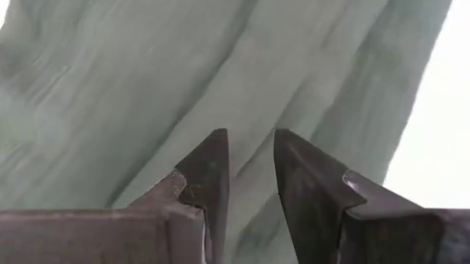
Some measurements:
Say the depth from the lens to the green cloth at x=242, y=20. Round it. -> 15 cm.
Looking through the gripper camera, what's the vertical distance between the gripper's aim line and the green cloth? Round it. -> 3 cm up.
